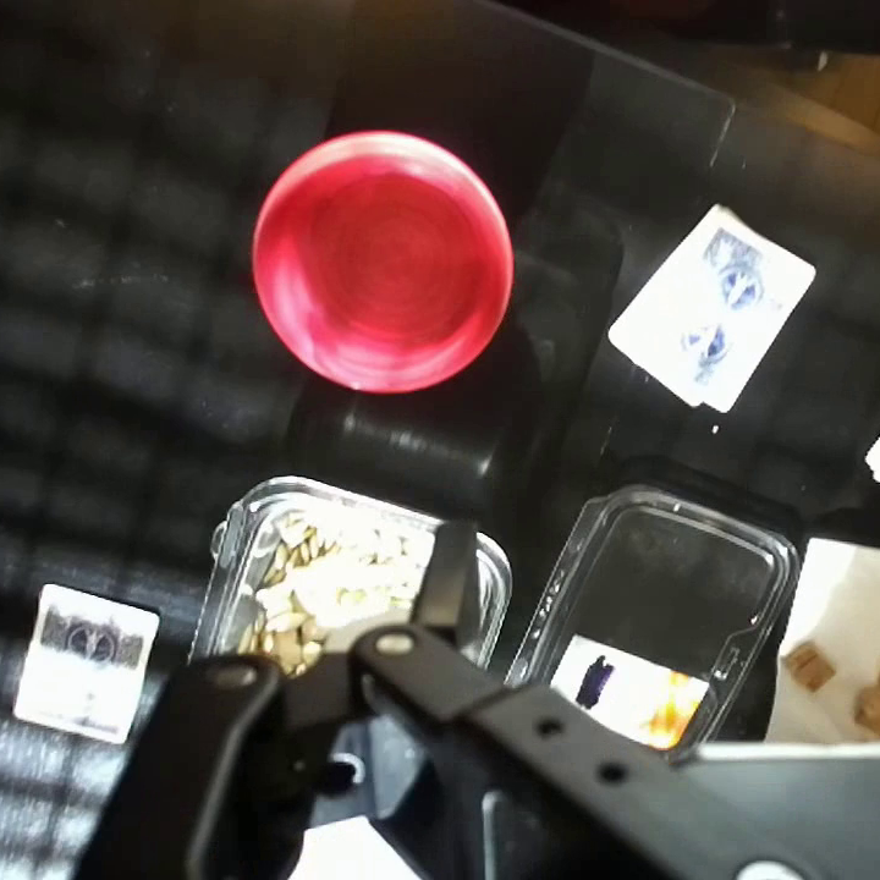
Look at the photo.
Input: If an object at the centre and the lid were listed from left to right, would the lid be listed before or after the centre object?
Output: after
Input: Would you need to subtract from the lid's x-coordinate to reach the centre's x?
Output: yes
